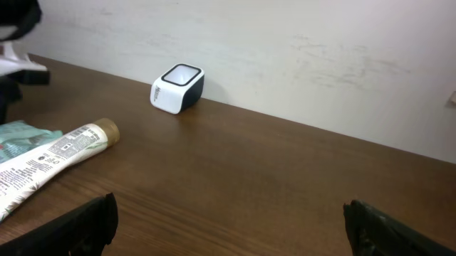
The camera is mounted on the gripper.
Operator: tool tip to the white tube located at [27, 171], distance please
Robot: The white tube located at [27, 171] is 29.3 cm away.
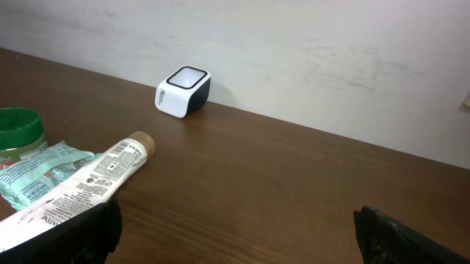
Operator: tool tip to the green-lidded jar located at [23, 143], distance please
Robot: The green-lidded jar located at [23, 143] is 30.9 cm away.
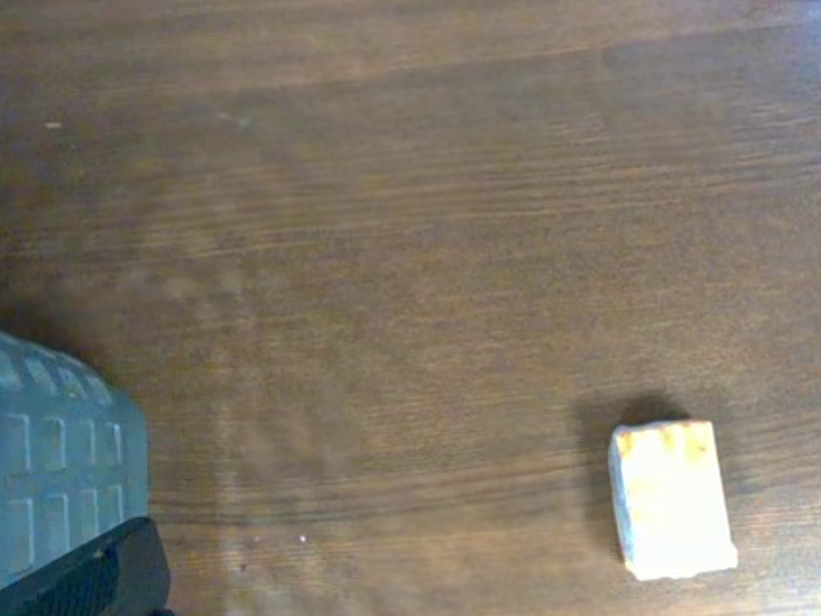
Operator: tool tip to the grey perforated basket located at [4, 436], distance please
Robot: The grey perforated basket located at [4, 436] is 23.5 cm away.
